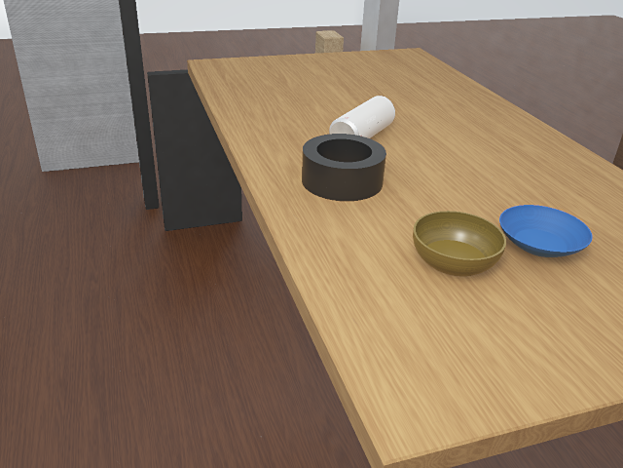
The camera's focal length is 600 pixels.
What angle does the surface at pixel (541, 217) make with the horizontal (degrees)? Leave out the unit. 44
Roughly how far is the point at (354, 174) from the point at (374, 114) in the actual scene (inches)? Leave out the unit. 8.1
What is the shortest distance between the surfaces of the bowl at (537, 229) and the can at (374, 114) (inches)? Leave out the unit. 10.4
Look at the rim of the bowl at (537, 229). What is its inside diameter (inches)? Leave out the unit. 4.0
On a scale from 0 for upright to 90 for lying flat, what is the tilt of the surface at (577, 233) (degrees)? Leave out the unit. 44
